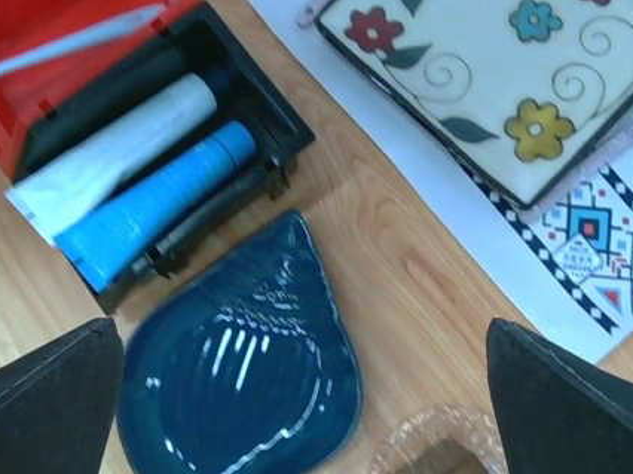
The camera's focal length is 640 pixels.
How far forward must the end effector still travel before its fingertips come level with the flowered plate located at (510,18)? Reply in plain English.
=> The forward distance from the fingertips along the tool axis to the flowered plate located at (510,18) is 14.2 in.
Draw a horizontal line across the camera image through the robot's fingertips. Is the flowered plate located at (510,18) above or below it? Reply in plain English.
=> The flowered plate located at (510,18) appears above the robot's fingertips in the camera image.
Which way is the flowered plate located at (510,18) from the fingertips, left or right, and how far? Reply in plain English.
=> The lateral move that lines the hand up with the flowered plate located at (510,18) is 6.2 in right.
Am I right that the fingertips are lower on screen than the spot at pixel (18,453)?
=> No.
